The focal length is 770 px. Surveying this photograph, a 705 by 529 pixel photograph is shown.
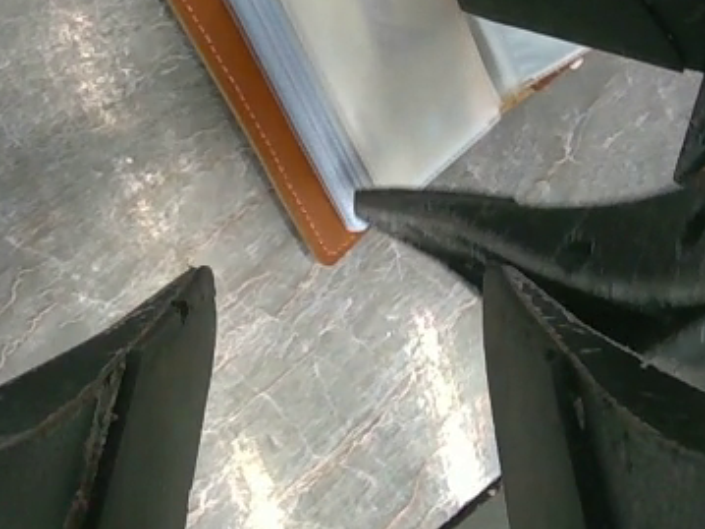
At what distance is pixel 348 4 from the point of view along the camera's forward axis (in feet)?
0.67

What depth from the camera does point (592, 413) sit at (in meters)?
0.08

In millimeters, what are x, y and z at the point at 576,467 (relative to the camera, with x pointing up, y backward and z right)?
(-23, -89, 25)

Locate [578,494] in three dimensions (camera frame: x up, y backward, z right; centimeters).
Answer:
(-2.5, -8.8, 2.5)

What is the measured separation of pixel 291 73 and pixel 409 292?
0.305 feet

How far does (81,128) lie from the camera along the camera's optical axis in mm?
185

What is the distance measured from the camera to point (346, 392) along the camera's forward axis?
25.9cm

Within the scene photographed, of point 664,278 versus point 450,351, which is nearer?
point 664,278

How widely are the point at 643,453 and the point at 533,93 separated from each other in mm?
223

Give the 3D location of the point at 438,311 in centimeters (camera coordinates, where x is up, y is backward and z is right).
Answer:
(-1.6, -27.4, 3.0)

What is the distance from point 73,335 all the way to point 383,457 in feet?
0.41

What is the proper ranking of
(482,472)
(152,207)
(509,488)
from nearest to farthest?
1. (509,488)
2. (152,207)
3. (482,472)

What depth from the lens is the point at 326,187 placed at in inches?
8.66

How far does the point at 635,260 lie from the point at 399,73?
0.11 metres

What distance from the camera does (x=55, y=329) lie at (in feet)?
0.64

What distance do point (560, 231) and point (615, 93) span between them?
0.17 m

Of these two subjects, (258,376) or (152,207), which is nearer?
(152,207)

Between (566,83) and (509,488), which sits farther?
(566,83)

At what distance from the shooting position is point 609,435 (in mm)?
78

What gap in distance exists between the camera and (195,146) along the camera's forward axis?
203 mm

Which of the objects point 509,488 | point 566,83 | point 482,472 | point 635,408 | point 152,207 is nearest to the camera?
point 635,408

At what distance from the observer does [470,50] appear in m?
0.23

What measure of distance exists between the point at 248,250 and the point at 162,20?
0.224ft
